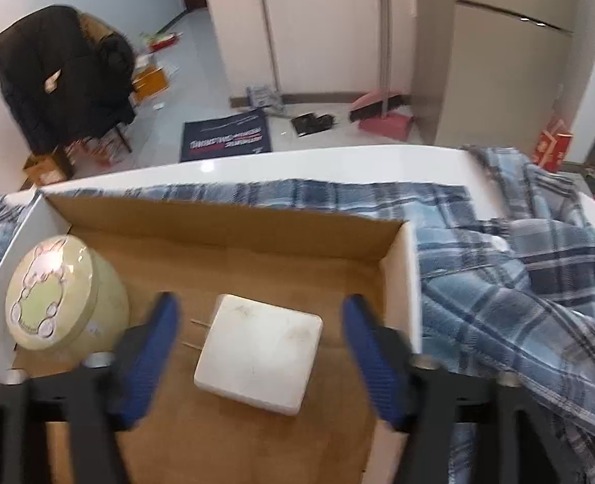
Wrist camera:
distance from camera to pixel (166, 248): 18 cm
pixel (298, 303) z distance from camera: 16 cm
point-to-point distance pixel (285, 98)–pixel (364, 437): 161 cm
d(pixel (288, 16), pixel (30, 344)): 145 cm
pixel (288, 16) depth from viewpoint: 112 cm
